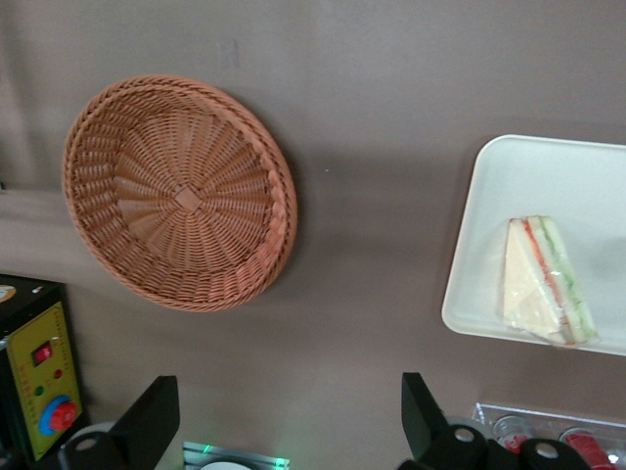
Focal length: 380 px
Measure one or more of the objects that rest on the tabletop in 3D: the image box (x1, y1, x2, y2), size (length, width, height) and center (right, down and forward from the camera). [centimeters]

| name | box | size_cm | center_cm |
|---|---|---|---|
| round wicker basket | [64, 75, 297, 311] | [28.6, 28.2, 6.0] | [-16.2, -4.6, 48.4] |

